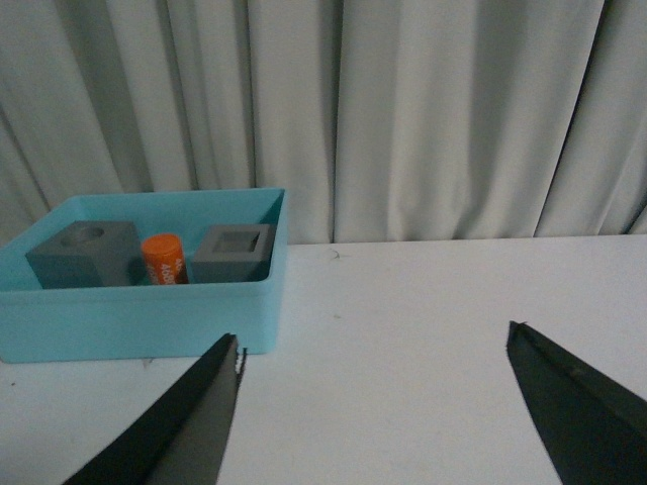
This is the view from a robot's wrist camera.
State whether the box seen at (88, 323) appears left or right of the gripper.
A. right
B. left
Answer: B
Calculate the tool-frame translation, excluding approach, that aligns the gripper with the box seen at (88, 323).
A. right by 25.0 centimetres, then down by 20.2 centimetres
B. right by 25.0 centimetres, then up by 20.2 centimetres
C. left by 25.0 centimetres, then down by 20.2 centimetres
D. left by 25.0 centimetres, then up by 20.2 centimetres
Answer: C
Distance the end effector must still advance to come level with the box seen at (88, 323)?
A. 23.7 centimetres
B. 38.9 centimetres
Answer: A
